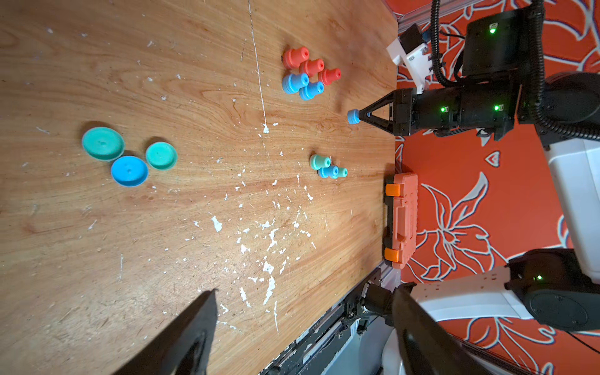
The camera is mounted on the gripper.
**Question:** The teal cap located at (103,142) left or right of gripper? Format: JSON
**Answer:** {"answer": "left"}

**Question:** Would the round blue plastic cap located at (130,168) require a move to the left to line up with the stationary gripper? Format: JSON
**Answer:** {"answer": false}

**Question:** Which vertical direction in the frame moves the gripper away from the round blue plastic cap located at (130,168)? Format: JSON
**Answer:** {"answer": "down"}

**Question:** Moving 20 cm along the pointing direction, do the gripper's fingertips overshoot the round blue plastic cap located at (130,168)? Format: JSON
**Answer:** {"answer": true}

